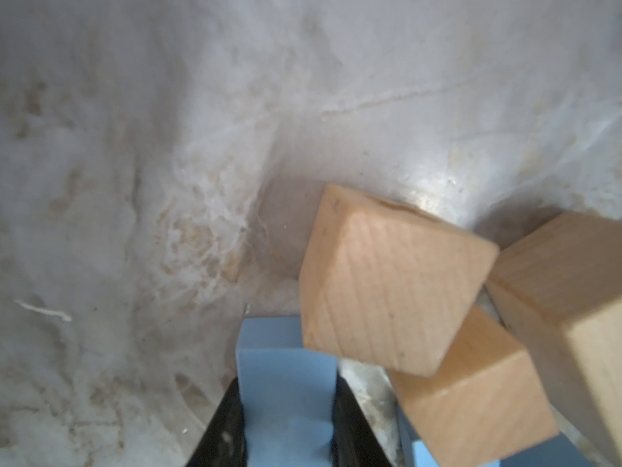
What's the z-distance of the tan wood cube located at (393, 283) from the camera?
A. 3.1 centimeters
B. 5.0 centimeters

B

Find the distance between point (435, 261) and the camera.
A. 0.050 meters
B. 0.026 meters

A

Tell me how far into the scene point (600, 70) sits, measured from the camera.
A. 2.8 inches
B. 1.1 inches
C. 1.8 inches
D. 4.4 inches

A

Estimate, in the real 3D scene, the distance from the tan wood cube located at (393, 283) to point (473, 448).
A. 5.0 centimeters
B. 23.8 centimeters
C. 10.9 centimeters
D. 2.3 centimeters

A

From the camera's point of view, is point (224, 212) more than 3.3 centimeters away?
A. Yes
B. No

A

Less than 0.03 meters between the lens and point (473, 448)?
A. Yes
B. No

B

